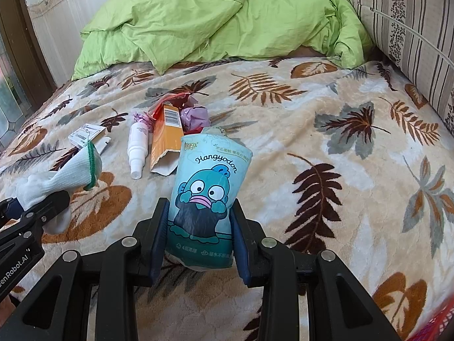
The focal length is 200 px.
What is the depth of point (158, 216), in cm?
9.8
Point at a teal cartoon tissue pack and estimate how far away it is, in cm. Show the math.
Pixel: (207, 190)
Endpoints: (171, 195), (231, 206)
Size in the image = √((231 - 171)² + (206 - 195)²) = 61 px
Real size ≈ 3.3 cm
Distance from the camera = focal length × real size / size in the image = 200 × 3.3 / 61 = 10.8 cm
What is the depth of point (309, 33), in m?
0.455
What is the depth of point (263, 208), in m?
0.187
